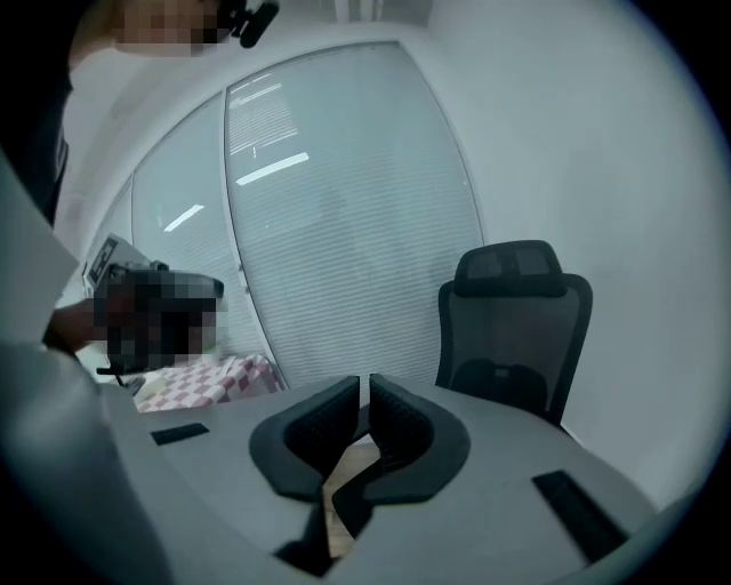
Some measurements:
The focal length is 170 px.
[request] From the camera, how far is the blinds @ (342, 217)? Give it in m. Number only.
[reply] 0.669
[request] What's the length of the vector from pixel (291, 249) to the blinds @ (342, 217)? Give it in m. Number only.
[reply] 0.250
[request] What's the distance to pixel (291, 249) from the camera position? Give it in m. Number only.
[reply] 0.690
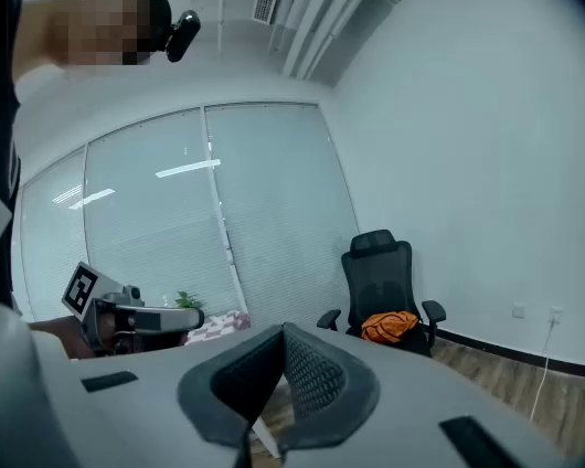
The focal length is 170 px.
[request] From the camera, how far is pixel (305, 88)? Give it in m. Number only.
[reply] 1.458
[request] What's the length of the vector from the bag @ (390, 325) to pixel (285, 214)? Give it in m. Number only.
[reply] 0.982
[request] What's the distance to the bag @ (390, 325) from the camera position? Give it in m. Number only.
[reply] 0.720
